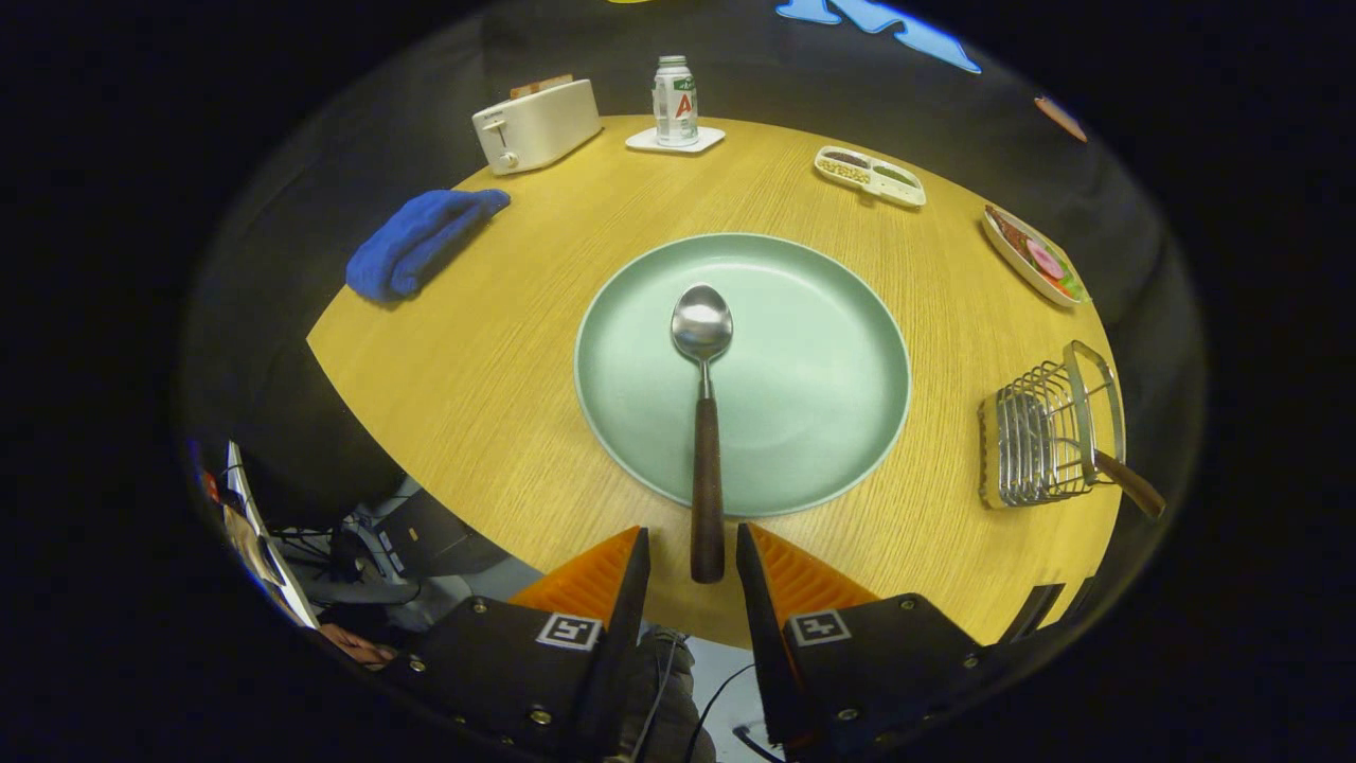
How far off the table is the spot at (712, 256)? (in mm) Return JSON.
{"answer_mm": 21}
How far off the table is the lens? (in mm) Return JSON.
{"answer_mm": 184}
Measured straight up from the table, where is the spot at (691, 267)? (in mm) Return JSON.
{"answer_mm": 18}
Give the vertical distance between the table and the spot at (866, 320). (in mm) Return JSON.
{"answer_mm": 15}
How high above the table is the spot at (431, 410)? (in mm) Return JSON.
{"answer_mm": 0}
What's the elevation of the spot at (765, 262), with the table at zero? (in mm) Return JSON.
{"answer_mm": 17}
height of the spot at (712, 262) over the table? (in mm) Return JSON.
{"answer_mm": 18}
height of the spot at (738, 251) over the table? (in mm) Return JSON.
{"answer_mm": 23}
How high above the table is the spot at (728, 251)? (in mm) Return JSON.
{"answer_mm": 23}
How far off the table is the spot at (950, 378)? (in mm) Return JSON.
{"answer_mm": 0}
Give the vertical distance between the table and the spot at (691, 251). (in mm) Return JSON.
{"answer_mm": 27}
